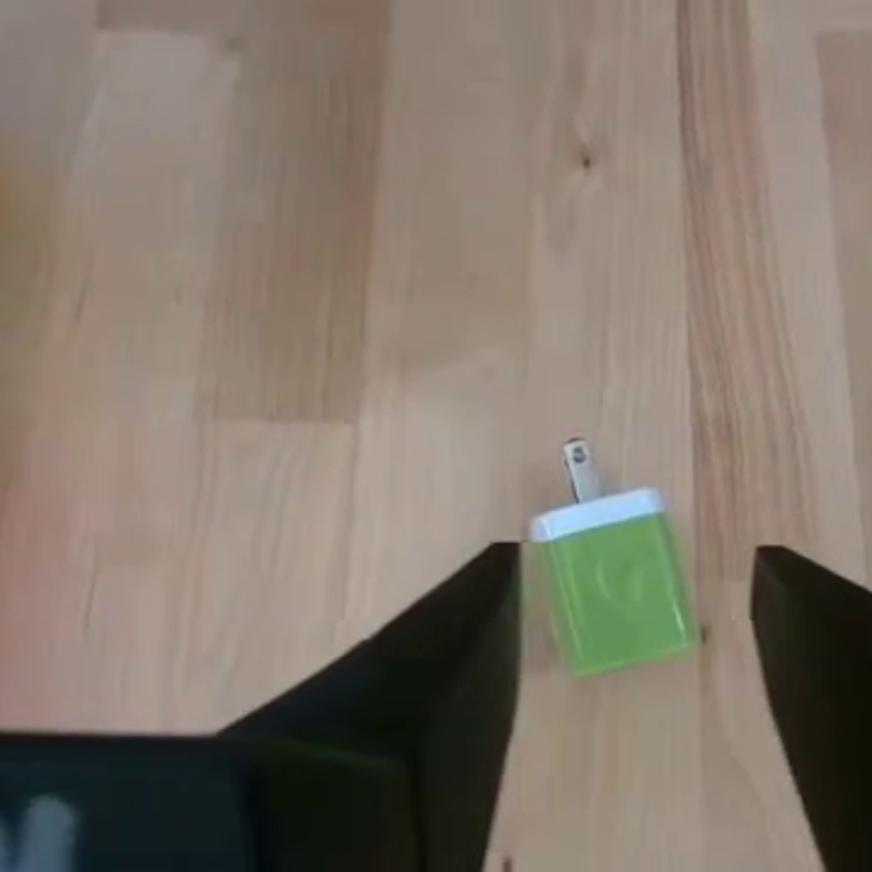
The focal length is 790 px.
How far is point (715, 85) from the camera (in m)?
0.25
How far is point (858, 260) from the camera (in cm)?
23.8
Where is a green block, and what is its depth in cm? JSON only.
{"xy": [621, 609], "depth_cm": 17.6}
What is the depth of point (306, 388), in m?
0.22
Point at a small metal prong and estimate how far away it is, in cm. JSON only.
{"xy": [577, 451], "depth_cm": 20.1}
